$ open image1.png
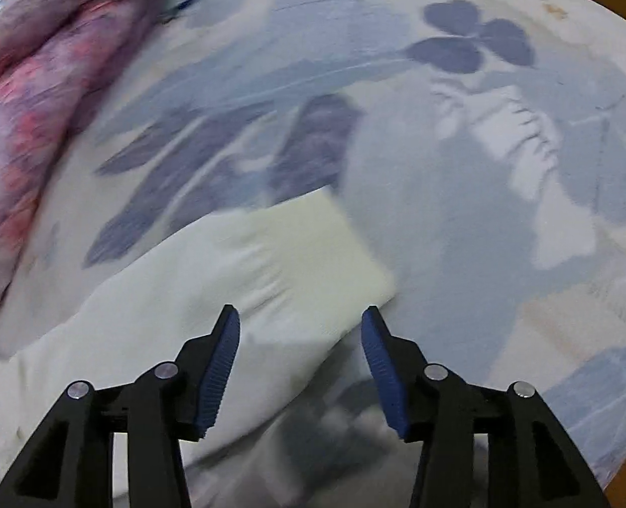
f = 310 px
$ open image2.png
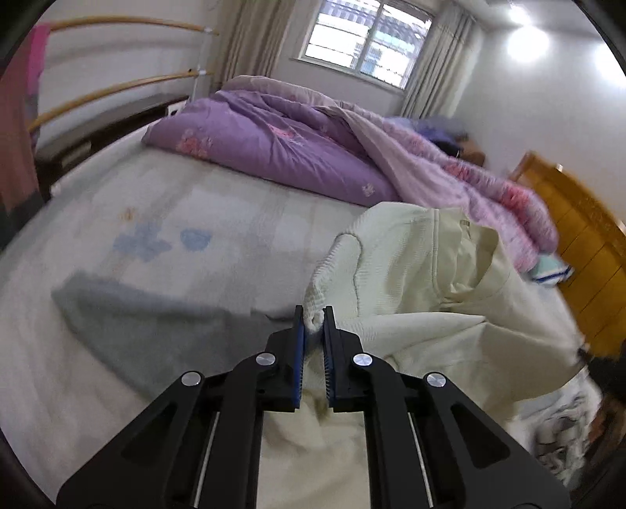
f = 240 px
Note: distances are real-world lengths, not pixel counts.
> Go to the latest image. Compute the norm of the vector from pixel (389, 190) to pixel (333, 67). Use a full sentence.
The vector from pixel (389, 190) to pixel (333, 67) has a length of 2475 millimetres.
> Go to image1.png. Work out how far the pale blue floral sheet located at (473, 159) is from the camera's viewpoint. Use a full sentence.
The picture puts the pale blue floral sheet located at (473, 159) at a depth of 220 millimetres.
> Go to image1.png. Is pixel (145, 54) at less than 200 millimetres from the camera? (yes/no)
no
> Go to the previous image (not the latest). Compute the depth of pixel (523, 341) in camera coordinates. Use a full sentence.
Pixel (523, 341) appears at a camera distance of 175 millimetres.
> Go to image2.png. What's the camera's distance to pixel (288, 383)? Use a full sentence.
From the lens, pixel (288, 383) is about 69 millimetres away.
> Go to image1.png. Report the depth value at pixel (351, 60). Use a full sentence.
The camera is separated from pixel (351, 60) by 282 millimetres.
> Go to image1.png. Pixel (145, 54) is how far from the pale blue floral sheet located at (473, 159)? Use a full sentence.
The real-world distance between the pale blue floral sheet located at (473, 159) and pixel (145, 54) is approximately 554 millimetres.
